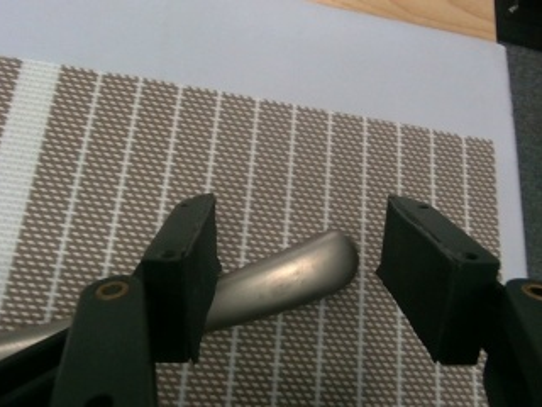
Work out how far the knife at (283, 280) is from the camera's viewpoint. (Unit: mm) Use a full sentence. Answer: Along the camera's viewing axis, the knife at (283, 280) is 105mm out.
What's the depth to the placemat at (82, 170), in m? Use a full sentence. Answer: The distance between the lens and the placemat at (82, 170) is 0.110m.
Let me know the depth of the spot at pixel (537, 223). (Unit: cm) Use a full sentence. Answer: The distance from the camera to the spot at pixel (537, 223) is 94.4cm.
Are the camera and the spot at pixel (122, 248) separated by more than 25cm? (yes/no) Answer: No
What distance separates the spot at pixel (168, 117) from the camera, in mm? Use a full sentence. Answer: The depth of the spot at pixel (168, 117) is 119mm.
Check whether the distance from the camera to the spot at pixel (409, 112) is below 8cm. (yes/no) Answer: No
